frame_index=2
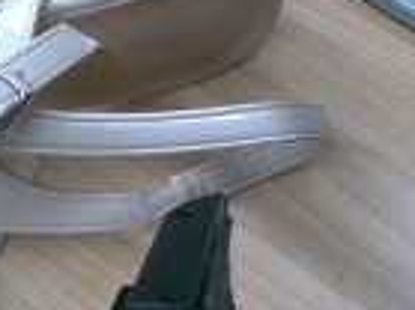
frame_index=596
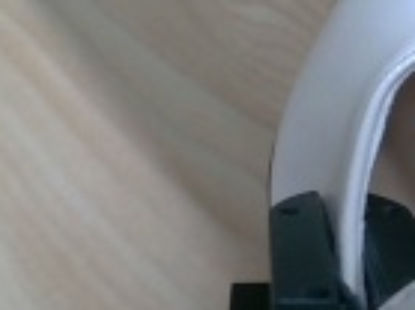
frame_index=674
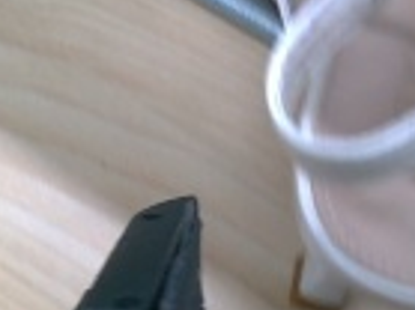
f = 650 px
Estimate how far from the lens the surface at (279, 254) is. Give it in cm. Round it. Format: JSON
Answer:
{"result_cm": 20}
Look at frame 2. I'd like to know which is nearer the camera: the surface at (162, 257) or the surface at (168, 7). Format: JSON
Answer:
{"result": "surface at (162, 257)"}
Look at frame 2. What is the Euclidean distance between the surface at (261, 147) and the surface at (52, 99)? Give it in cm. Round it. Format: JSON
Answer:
{"result_cm": 6}
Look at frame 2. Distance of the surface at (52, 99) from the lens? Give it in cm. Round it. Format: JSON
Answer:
{"result_cm": 17}
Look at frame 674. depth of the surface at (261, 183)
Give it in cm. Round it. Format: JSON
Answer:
{"result_cm": 21}
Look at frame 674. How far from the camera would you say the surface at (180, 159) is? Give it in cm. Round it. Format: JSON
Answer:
{"result_cm": 22}
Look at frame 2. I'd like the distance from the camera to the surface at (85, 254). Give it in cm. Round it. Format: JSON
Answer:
{"result_cm": 19}
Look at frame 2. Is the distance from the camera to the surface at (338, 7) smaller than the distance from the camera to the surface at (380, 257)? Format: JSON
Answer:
{"result": false}
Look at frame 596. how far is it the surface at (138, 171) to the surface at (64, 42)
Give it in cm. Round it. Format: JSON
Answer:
{"result_cm": 5}
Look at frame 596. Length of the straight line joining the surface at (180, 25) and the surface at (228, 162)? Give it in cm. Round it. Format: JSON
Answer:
{"result_cm": 5}
